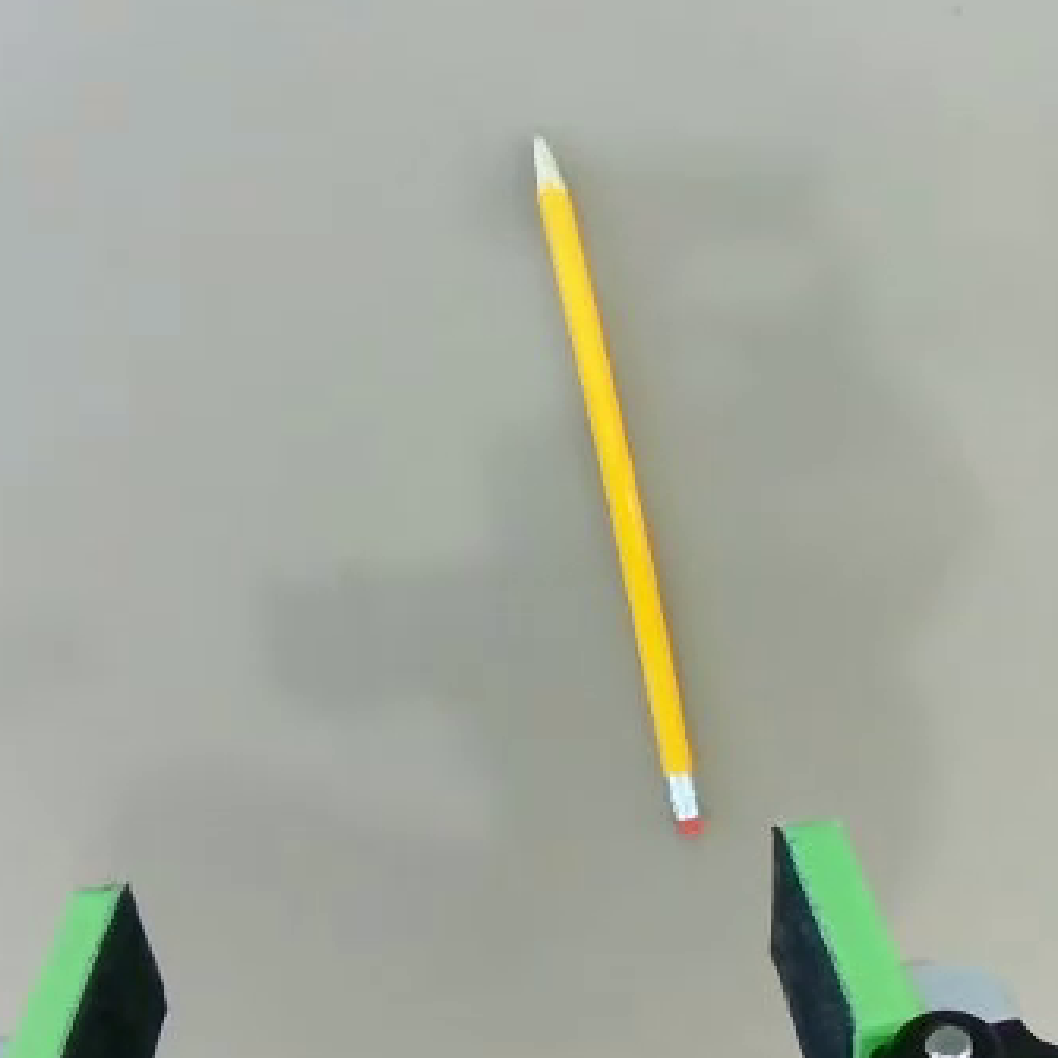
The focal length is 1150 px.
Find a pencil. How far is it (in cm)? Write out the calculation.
Position in the image: (554, 203)
Opposite edges: (542, 136), (694, 830)
Apparent span = √((694 - 542)² + (830 - 136)²) = 710 px
Actual span ≈ 18.3 cm
Distance = focal length · actual span / apparent span = 1150 · 18.3 / 710 = 29.6 cm
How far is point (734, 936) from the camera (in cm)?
30.3
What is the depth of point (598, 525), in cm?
29.2
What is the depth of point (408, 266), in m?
0.290
